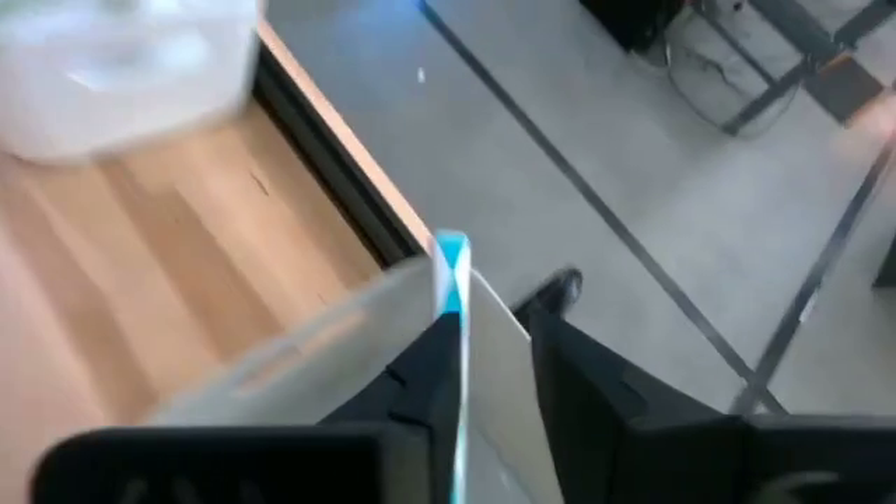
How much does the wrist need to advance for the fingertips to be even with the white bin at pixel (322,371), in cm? 8.9 cm
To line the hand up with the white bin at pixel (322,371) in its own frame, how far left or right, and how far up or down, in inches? 3.0 in to the left / 3.0 in down
